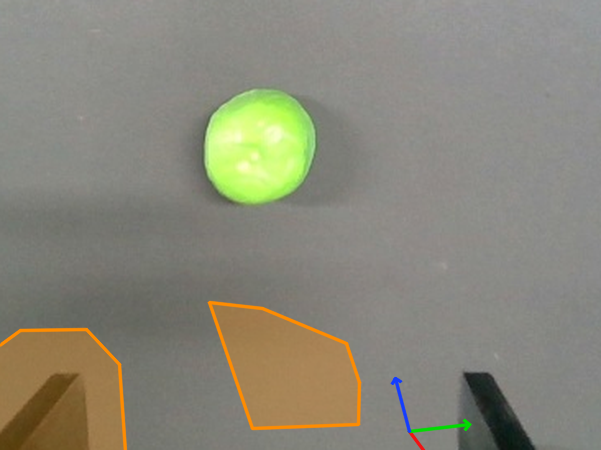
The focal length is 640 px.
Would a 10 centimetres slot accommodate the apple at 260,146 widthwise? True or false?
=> True
